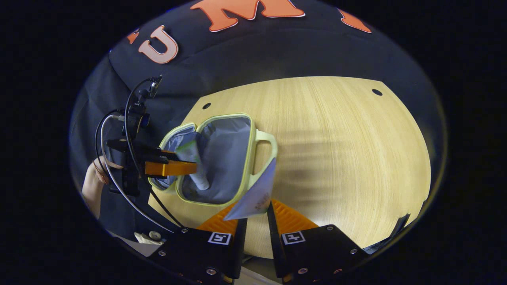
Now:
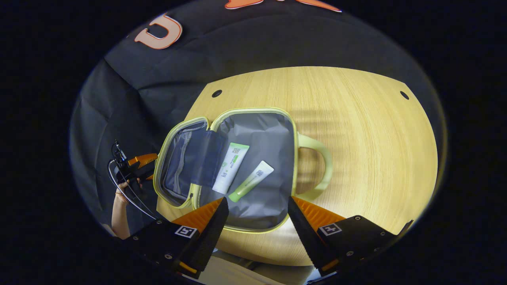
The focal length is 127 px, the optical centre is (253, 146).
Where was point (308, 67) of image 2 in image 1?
[282, 79]
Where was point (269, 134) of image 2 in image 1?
[239, 134]
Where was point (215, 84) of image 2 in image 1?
[206, 98]
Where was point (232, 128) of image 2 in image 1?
[214, 132]
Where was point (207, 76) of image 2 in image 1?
[199, 91]
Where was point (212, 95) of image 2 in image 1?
[203, 108]
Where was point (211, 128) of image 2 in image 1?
[197, 130]
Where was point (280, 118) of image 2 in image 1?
[246, 121]
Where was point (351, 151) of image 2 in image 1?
[308, 144]
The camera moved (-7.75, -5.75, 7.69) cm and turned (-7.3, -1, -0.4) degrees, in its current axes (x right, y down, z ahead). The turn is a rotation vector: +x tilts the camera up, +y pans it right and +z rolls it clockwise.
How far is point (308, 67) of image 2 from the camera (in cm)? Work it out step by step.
In image 1: (282, 79)
Lens distortion: too large to triangulate
Estimated depth ≈ 40.3 cm
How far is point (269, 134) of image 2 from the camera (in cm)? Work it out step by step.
In image 1: (239, 134)
Lens distortion: small
With the camera's turn undone = (239, 134) rotated by (7.3, 1, 0.4) degrees = (241, 117)
Shift in x = 241 - 269 = -28 px
Pixels from centre = 241 - 253 = -12 px
Depth = (focal length · move right - pixels from centre · move ahead) / shift = (127 · (-7.75) - (-12) · 7.69) / (-28) = (-984.25 - (-92.28)) / (-28) = -891.97 / (-28) = 31.9 cm
